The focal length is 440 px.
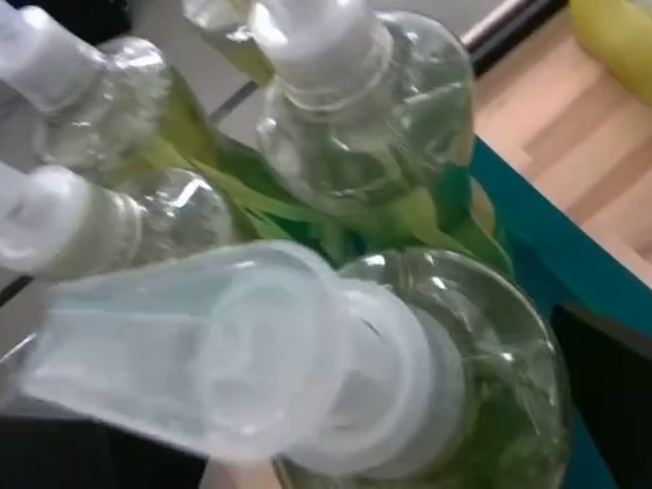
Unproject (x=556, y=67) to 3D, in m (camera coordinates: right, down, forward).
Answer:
(0.172, -0.133, 0.314)

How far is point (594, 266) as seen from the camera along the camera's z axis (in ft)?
0.705

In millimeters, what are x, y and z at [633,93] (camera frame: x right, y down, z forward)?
(210, -104, 282)

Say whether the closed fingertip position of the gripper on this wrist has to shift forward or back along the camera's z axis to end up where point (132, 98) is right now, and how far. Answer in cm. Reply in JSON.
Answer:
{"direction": "forward", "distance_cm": 4.8}

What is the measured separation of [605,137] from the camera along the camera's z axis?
280mm

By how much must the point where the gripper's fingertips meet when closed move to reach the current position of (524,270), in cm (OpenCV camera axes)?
(10.6, -0.3, 16.1)

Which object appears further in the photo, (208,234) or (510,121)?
(510,121)

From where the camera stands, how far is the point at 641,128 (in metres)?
0.271

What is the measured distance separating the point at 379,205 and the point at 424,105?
2.6 cm

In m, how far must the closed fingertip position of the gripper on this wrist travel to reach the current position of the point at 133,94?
0.121

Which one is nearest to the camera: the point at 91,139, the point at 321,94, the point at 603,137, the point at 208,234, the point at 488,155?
the point at 321,94

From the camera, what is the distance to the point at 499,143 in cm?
31.2

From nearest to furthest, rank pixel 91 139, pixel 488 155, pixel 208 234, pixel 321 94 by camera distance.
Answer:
1. pixel 321 94
2. pixel 208 234
3. pixel 91 139
4. pixel 488 155

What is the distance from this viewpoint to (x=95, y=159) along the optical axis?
0.511 feet

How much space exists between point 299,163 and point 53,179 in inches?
2.13

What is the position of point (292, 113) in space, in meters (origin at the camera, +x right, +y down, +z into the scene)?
(-0.008, -0.031, 0.107)

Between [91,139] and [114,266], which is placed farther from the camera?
[91,139]

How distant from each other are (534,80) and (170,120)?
276 millimetres

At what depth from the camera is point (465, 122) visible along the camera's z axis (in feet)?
0.343

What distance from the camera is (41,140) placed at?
15.9cm

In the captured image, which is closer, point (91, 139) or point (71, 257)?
point (71, 257)

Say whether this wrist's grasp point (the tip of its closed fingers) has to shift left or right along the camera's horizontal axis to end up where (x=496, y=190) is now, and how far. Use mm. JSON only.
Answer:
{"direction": "right", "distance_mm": 87}

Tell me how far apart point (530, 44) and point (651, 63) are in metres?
0.099

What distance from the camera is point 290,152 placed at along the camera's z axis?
11.1 cm

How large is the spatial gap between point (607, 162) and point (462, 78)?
0.746 ft

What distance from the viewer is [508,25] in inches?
13.01

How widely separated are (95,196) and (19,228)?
0.053 feet
